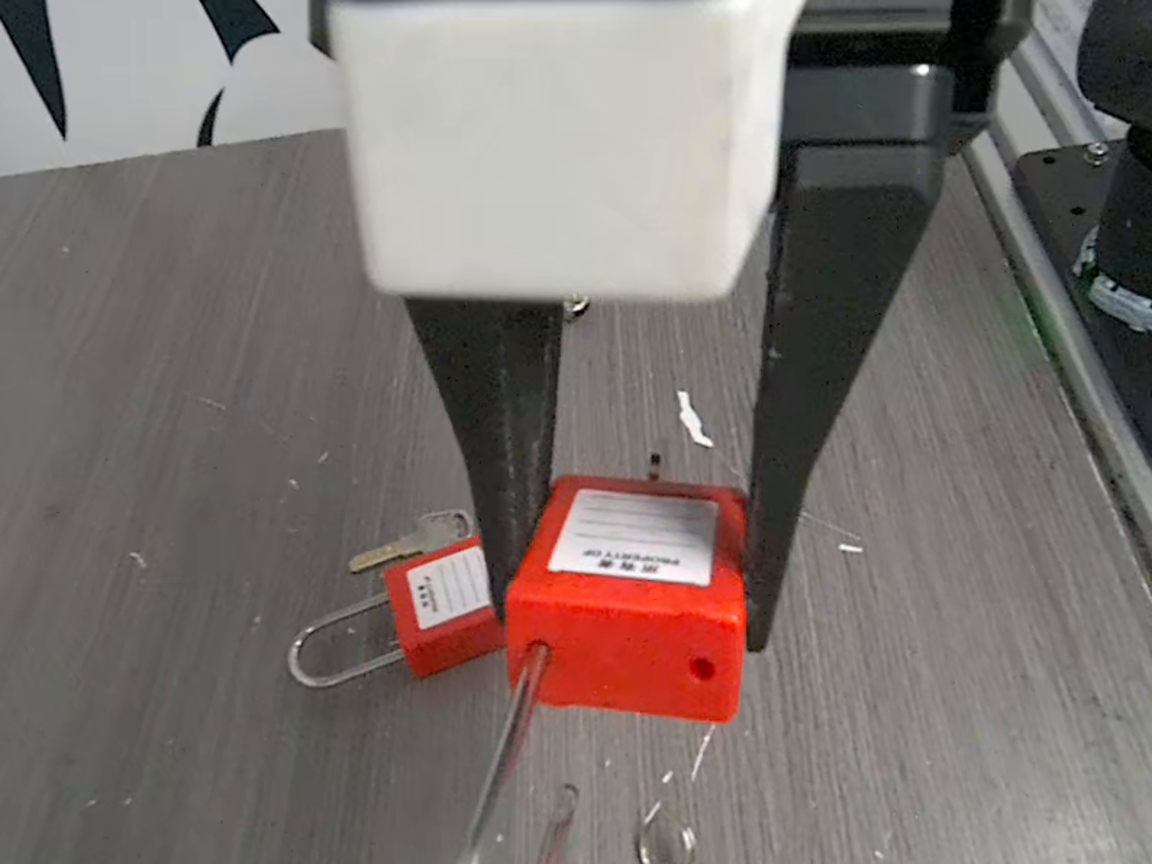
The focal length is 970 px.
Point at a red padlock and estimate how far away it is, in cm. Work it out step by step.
Position in the image: (629, 602)
Edge pixels: (511, 585), (746, 608)
Size in the image = √((746 − 511)² + (608 − 585)²) = 236 px
Physical size ≈ 3.8 cm
Distance from the camera = focal length × physical size / size in the image = 970 × 3.8 / 236 = 15.6 cm
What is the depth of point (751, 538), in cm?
15.8
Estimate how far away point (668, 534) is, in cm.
17.1
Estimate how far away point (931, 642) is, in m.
0.34
